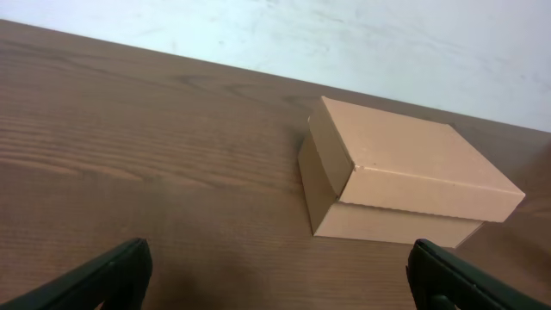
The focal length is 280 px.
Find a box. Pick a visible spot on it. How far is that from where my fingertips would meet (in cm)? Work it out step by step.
Where the fingertips would meet: pixel (274, 254), depth ≈ 9.5 cm
Box: pixel (402, 185), depth ≈ 25.7 cm
Forward = object depth − fingertip depth = 25.7 − 9.5 = 16.2 cm
Right of the fingertips ≈ 11.6 cm
Down from the fingertips ≈ -0.6 cm
Total distance = √(forward² + right² + down²) = √(16.2² + 11.6² + (-0.6)²) = 19.9 cm
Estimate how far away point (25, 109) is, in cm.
33.2
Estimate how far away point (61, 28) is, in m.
0.513
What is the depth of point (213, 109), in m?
0.442
